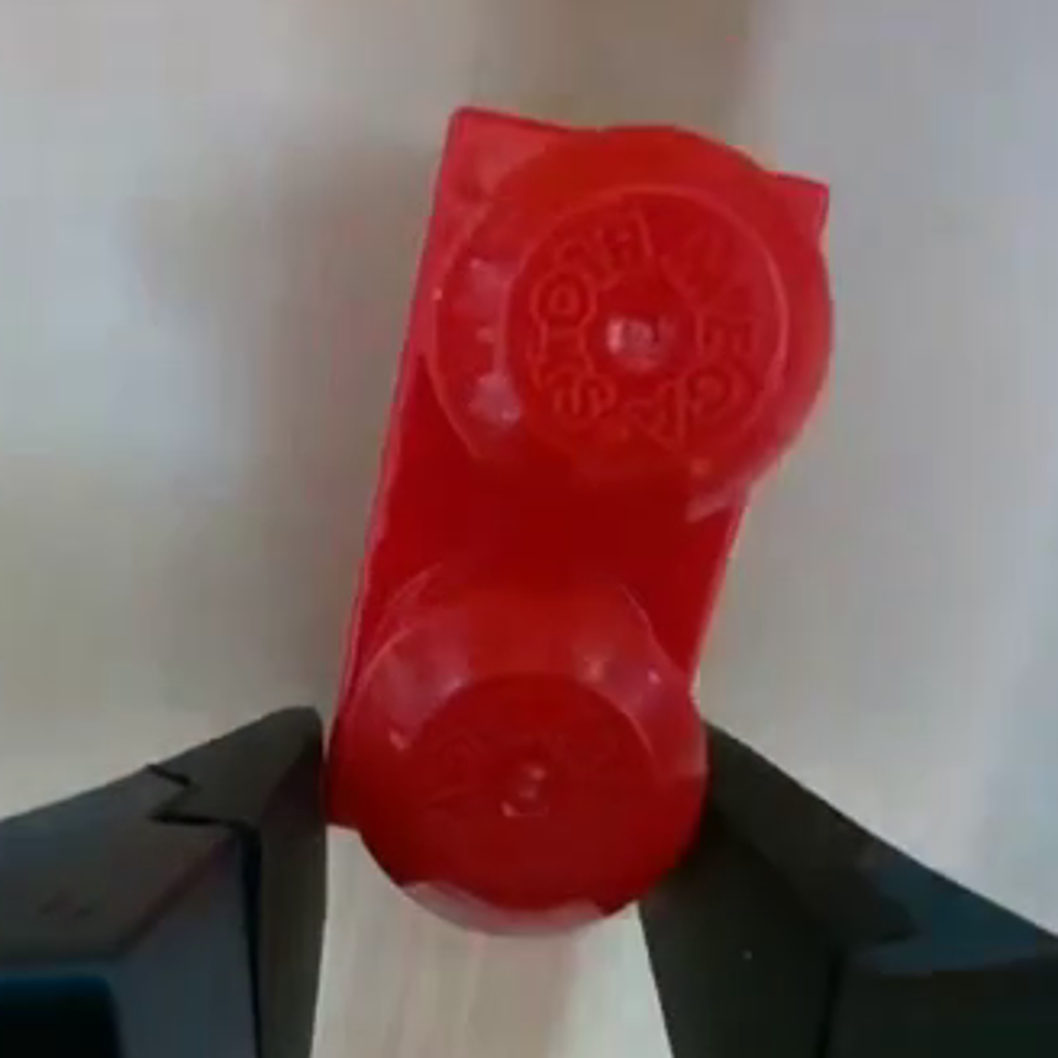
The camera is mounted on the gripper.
Actual length of the red two-stud block located at (617, 317), please.
[1] 1.6 inches
[2] 2.4 inches
[3] 1.1 inches
[4] 3.6 inches
2
How far off is the red two-stud block located at (617, 317) from whoever took this picture?
[1] 1.4 inches
[2] 5.9 inches
[3] 0.7 inches
[4] 2.9 inches
4
How much is the width of the red two-stud block located at (617, 317)?
[1] 1.2 inches
[2] 2.3 inches
1
